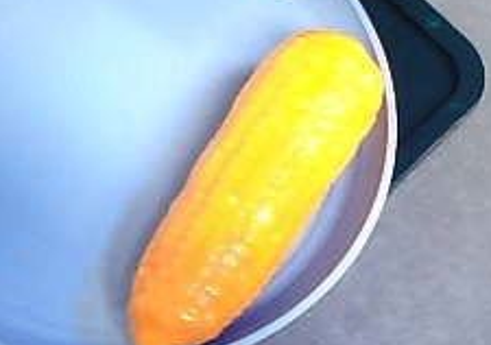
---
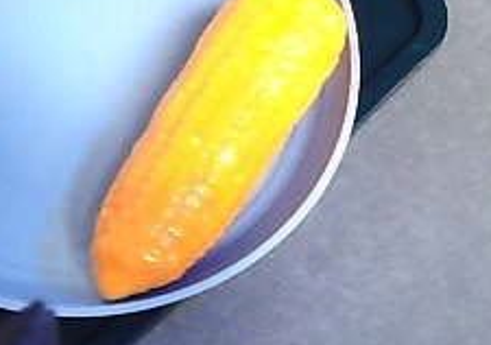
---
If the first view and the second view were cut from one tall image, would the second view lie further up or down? down
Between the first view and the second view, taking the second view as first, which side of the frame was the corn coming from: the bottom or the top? the top
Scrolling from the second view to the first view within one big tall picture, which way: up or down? up
